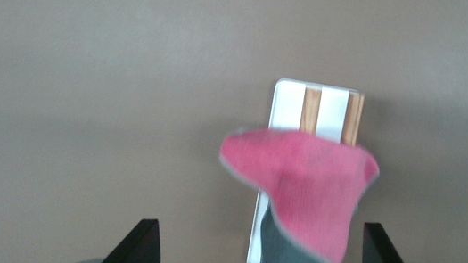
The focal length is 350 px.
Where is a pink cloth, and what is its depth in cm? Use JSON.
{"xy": [315, 178], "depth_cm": 29.7}
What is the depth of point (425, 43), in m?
0.42
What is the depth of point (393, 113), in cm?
42.5
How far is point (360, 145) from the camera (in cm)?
42.9
